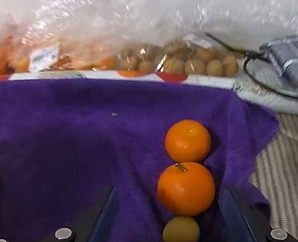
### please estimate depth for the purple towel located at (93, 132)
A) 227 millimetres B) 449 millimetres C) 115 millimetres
A) 227 millimetres

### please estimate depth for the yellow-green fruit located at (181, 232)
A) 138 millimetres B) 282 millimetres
A) 138 millimetres

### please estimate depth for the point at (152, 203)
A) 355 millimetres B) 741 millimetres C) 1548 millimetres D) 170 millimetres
D) 170 millimetres

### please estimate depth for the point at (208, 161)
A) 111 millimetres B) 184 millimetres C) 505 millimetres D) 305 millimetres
B) 184 millimetres

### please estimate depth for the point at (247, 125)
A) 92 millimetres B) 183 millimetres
B) 183 millimetres

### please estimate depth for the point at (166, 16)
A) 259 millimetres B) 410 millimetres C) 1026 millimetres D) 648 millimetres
A) 259 millimetres

